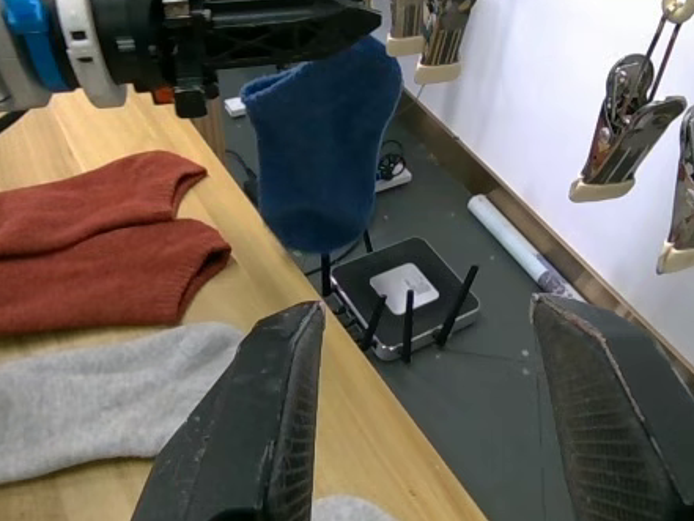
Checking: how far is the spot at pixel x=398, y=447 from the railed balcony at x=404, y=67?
not in the image
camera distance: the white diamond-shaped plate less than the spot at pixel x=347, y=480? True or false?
not in frame
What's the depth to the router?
~1231 mm
